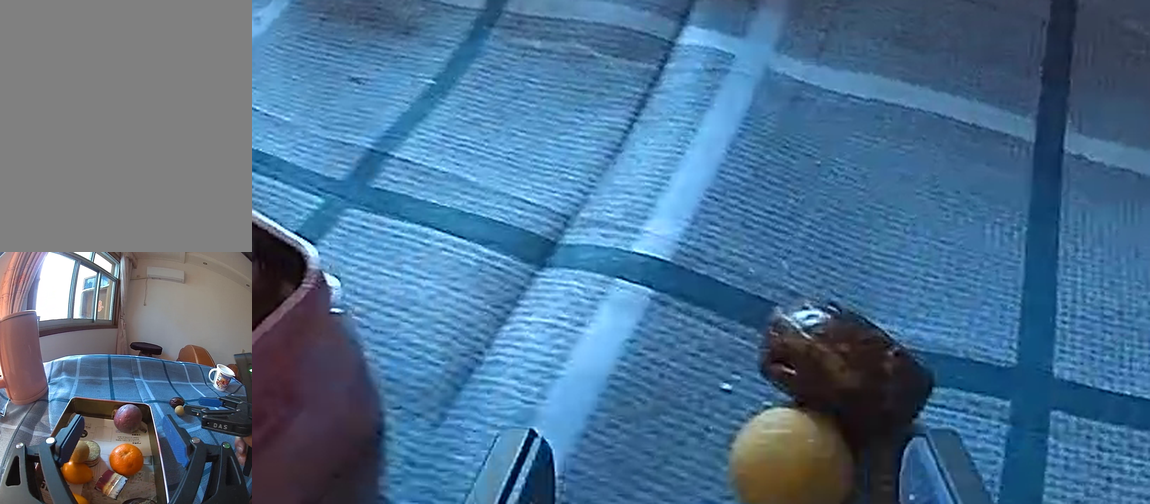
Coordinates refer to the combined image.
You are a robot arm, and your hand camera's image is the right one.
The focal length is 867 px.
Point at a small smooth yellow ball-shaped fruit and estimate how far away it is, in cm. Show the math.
Location: (790, 468)
Edges: (739, 503), (841, 435)
Size in the image = √((841 - 739)² + (503 - 435)²) = 123 px
Real size ≈ 2.5 cm
Distance from the camera = focal length × real size / size in the image = 867 × 2.5 / 123 = 17.6 cm
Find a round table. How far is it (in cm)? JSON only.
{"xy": [1134, 99], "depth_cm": 27.8}
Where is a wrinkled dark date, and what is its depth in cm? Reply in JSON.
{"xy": [846, 363], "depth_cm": 17.4}
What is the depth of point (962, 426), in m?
0.196
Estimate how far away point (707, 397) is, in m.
0.199
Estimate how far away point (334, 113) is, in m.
0.284
